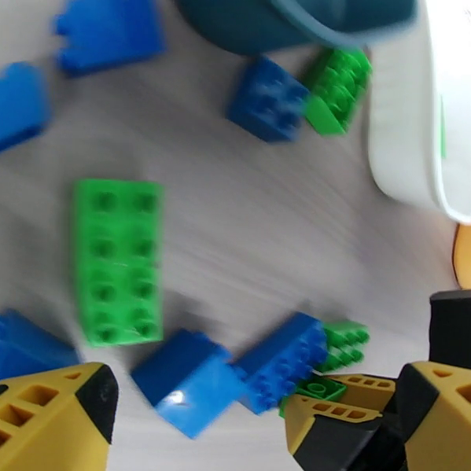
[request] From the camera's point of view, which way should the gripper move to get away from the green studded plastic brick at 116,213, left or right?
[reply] right
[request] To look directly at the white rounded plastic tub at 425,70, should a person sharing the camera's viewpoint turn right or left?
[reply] right
